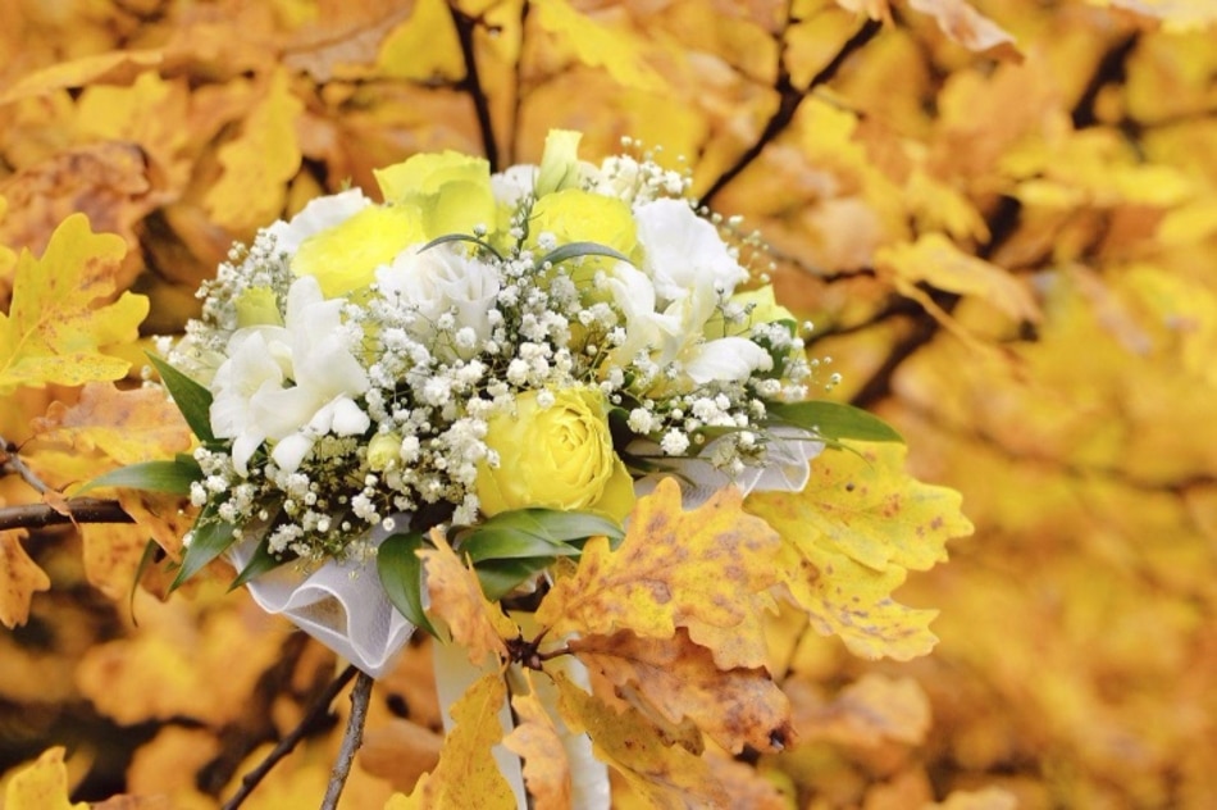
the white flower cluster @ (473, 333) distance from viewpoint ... 23.9 inches
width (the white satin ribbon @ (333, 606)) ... 2.1 inches
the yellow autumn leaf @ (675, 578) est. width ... 2.7 inches
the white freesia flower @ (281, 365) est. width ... 2.2 inches
